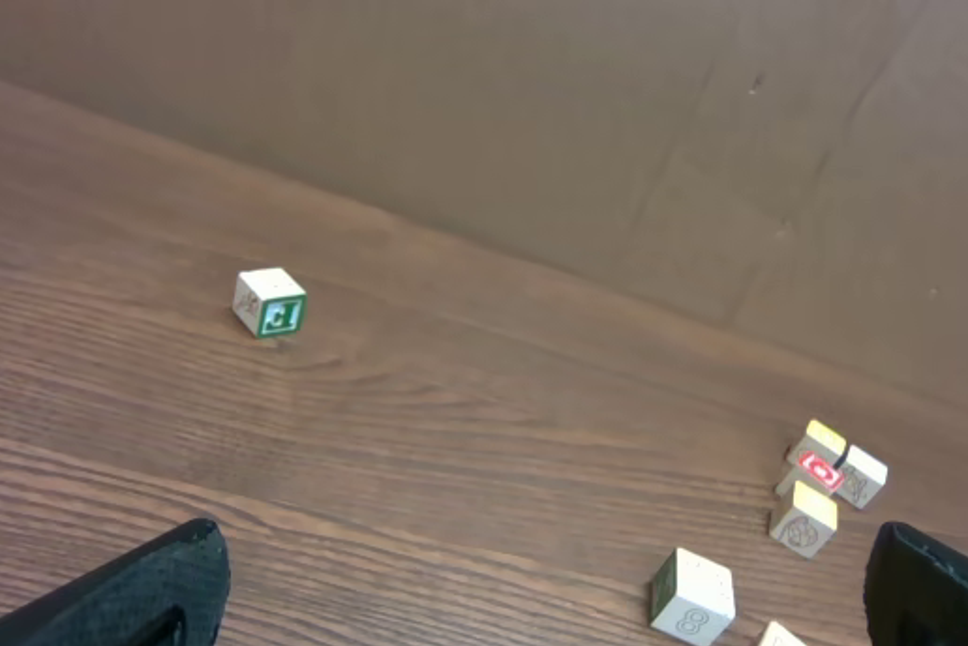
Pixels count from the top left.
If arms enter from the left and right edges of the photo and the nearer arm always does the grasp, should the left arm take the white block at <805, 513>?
no
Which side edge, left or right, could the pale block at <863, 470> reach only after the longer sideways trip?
left
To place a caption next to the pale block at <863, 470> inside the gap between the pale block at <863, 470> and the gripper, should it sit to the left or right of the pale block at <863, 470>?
left
